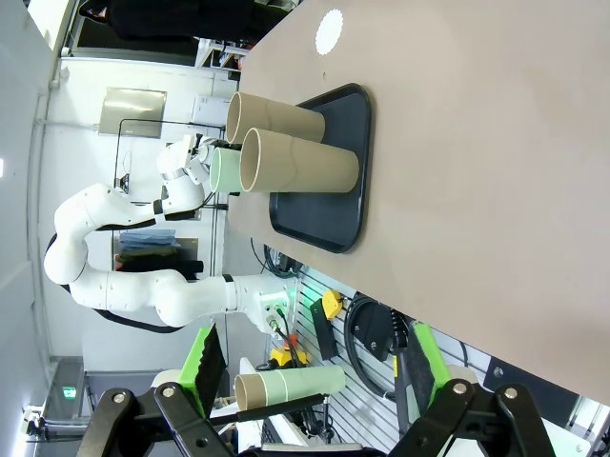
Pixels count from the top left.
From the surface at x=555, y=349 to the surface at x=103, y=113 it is 14.5 feet.
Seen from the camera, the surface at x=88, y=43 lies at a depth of 10.2 feet.
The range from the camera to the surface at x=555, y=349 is 0.8 feet.
